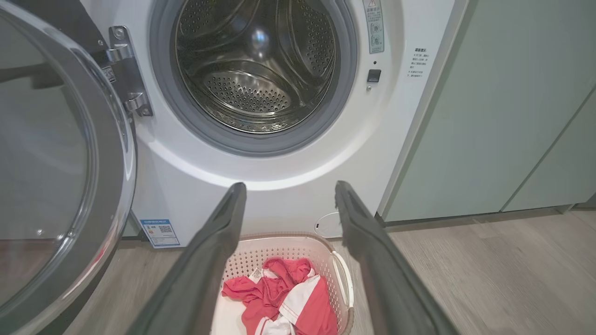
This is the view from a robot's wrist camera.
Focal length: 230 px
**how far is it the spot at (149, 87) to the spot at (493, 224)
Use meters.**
1.081 m.

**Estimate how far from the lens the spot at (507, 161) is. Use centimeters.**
57.8 cm.

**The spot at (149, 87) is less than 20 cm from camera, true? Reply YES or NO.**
NO.

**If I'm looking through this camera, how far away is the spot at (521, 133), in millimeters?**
525 mm.

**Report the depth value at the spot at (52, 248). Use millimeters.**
238 mm.

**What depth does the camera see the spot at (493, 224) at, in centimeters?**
78.6 cm.

